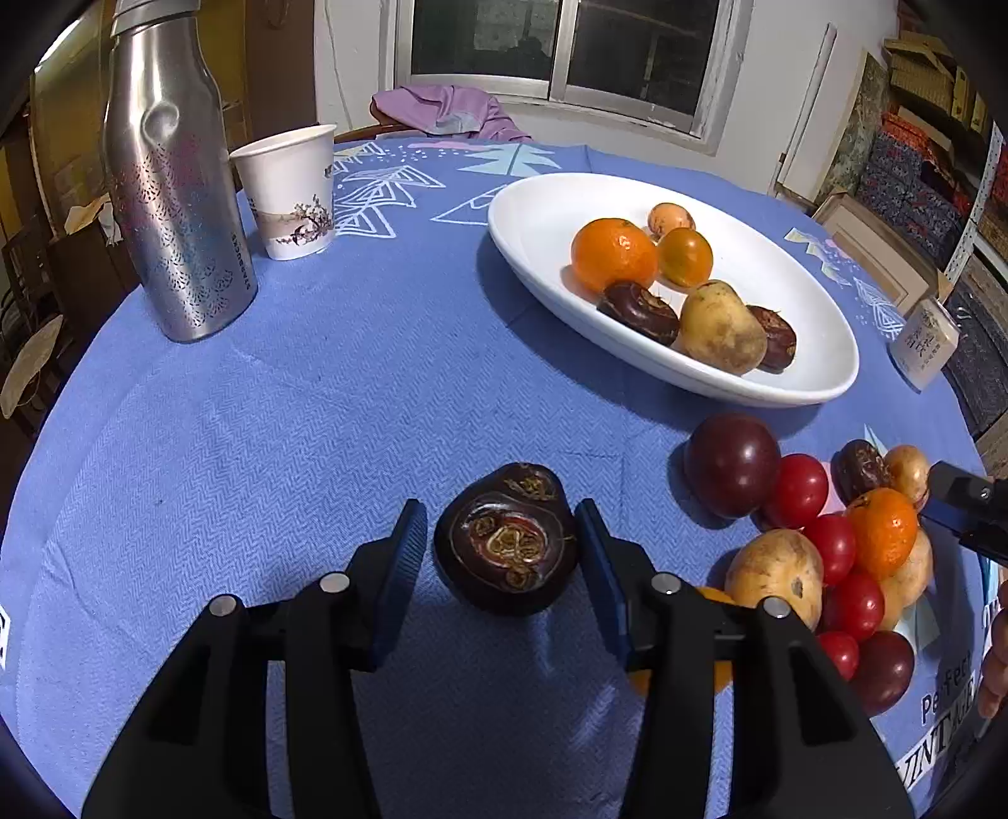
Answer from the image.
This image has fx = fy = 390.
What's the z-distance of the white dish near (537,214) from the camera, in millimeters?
237 mm from the camera.
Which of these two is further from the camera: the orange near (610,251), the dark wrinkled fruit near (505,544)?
The orange is more distant.
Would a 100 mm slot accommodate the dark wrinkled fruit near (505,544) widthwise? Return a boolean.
true
